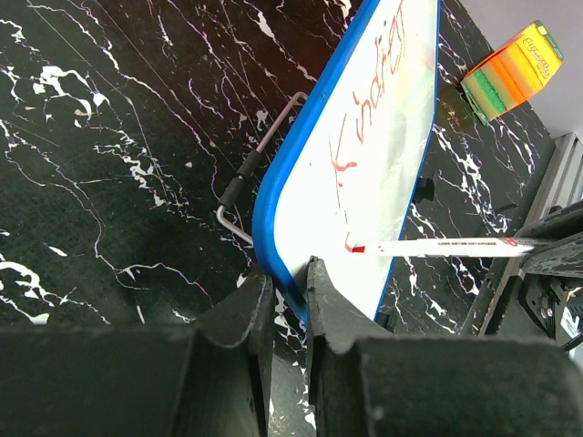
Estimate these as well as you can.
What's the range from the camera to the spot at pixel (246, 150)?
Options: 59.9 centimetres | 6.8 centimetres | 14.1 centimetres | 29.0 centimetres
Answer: 29.0 centimetres
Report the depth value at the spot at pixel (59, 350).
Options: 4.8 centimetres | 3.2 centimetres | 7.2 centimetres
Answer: 3.2 centimetres
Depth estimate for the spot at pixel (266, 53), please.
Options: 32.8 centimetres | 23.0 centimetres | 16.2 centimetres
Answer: 32.8 centimetres
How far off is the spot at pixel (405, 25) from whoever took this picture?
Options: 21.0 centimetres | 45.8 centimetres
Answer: 21.0 centimetres
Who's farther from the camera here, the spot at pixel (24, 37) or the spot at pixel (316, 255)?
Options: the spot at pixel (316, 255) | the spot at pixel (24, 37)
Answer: the spot at pixel (24, 37)
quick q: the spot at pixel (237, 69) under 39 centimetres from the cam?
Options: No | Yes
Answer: Yes
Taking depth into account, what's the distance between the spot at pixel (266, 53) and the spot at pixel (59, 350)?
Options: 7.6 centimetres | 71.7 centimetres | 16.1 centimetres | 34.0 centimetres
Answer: 34.0 centimetres
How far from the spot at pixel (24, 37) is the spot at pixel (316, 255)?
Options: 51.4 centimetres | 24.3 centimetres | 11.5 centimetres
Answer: 24.3 centimetres
